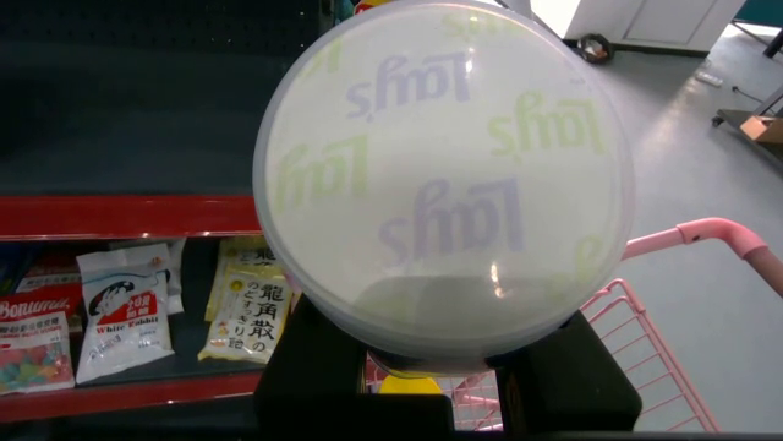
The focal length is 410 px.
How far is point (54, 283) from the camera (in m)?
0.696
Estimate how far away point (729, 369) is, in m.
1.417
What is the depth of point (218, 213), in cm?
37.2
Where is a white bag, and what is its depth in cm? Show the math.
Location: (124, 273)
Edge pixels: (120, 250), (124, 369)
Apparent size = √((124 − 120)² + (369 − 250)²) = 119 px
Physical size ≈ 20.5 cm
Distance = focal length × physical size / apparent size = 410 × 20.5 / 119 = 70.6 cm
